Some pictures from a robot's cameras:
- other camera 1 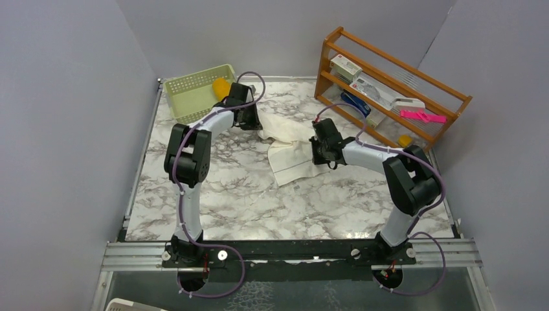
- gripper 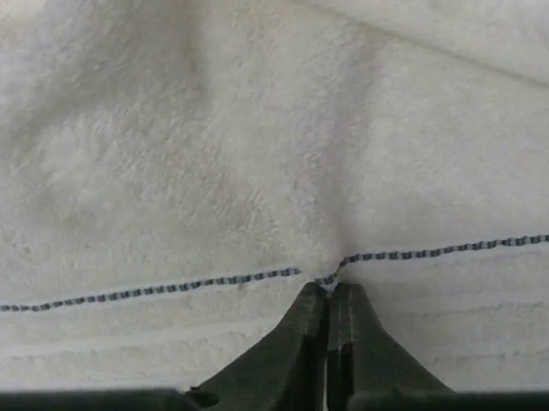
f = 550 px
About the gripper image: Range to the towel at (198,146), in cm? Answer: 14.6 cm
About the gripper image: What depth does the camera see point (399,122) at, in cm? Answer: 13.2 cm
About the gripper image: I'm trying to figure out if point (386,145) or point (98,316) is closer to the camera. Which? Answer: Point (386,145)
